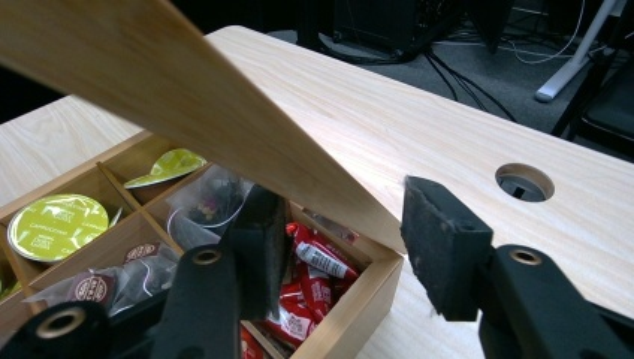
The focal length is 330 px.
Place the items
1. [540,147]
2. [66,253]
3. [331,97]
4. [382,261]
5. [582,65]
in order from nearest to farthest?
[382,261]
[66,253]
[540,147]
[331,97]
[582,65]

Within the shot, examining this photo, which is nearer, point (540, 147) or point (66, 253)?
point (66, 253)

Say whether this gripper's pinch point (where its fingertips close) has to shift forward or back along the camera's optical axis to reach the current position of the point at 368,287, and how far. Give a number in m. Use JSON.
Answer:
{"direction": "forward", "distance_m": 0.054}

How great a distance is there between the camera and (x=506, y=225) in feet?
0.90

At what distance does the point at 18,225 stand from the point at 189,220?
11.1cm

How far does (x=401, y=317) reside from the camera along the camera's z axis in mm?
227

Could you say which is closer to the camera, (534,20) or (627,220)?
(627,220)

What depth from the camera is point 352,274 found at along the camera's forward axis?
0.18m

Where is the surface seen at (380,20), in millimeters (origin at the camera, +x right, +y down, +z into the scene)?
(322, -797, 1622)

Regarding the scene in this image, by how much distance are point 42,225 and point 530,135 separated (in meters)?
0.44

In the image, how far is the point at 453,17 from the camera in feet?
5.84

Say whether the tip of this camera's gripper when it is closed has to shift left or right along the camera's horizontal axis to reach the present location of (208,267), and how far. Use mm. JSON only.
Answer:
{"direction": "left", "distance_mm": 30}

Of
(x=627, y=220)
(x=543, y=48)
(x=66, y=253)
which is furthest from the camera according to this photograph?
(x=543, y=48)

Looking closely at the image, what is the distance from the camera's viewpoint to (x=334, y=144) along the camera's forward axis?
356mm

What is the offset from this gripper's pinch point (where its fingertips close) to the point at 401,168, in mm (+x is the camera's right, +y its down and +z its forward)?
(77, -18, 214)

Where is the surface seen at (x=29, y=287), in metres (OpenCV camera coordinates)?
(-0.159, 0.060, 0.178)

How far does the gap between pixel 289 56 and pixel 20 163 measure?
0.37m

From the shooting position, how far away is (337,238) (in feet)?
0.62

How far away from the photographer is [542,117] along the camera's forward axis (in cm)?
133.6

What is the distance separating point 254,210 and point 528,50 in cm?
212.2

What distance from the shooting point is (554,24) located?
173.2 centimetres

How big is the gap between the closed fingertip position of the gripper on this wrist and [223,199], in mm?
137

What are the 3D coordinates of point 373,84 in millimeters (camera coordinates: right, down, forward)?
(76, -127, 436)

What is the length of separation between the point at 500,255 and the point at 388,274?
4.37 inches

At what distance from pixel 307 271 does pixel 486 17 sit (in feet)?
5.81

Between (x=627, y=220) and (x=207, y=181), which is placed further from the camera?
(x=627, y=220)

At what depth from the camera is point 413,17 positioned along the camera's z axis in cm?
152.2
